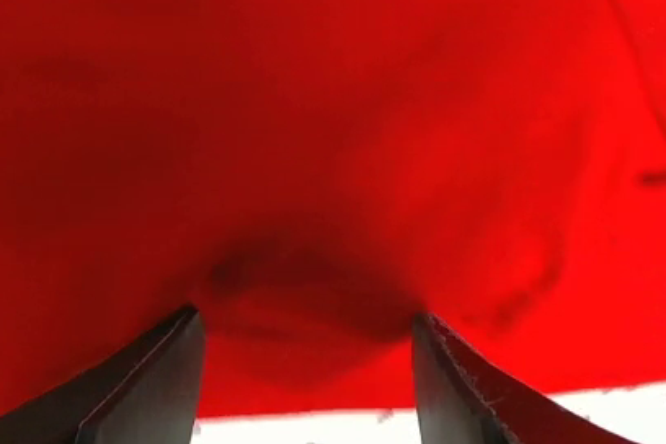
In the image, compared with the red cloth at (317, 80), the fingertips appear lower.
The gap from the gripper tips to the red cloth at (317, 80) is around 5.6 centimetres.
